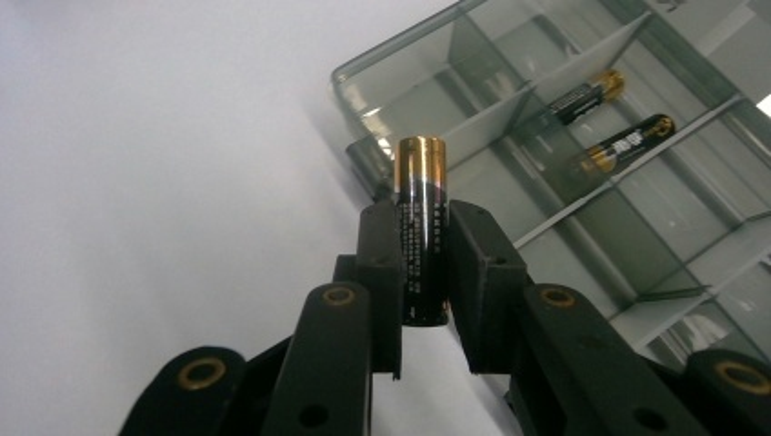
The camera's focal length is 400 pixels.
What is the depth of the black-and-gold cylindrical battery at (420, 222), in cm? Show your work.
Physical size ≈ 4.3 cm
Edge pixels: (420, 137), (420, 326)
Size in pixels = 326 − 137 = 189 px
Depth = focal length × physical size ÷ size in pixels = 400 × 4.3 ÷ 189 = 9.1 cm
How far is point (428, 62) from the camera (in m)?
0.194
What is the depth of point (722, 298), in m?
0.170
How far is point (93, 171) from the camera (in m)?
0.198
